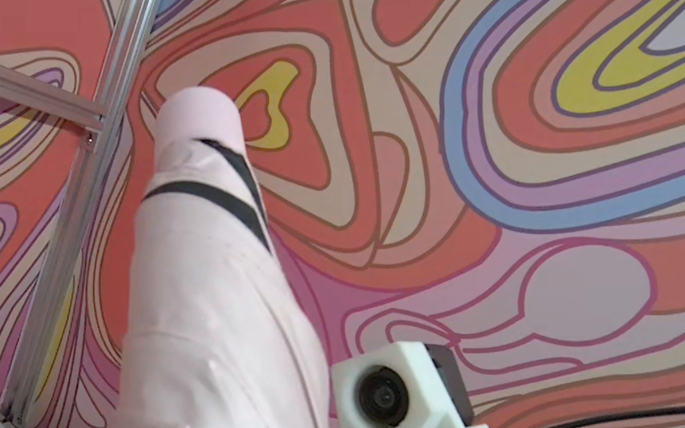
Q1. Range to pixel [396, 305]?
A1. Around 58.4 centimeters

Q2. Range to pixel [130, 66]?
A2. Around 70.6 centimeters

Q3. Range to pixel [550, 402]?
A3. Around 54.2 centimeters

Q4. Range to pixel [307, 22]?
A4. Around 64.4 centimeters

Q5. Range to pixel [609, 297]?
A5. Around 54.0 centimeters

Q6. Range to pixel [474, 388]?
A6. Around 56.0 centimeters

